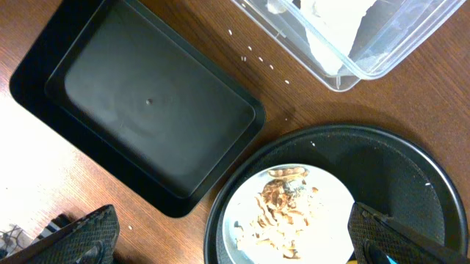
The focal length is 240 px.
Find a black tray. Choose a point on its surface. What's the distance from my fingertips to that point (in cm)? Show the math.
Where the fingertips would meet: pixel (233, 216), depth ≈ 9.5 cm
Black tray: pixel (116, 83), depth ≈ 32.3 cm
Forward = object depth - fingertip depth = 32.3 - 9.5 = 22.8 cm
Right of the fingertips ≈ -16.1 cm
Down from the fingertips ≈ -10.1 cm
Total distance = sqrt(forward^2 + right^2 + down^2) = sqrt(22.8^2 + (-16.1)^2 + (-10.1)^2) = 29.7 cm
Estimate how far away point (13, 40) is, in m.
0.316
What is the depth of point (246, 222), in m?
0.337
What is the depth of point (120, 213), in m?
0.348
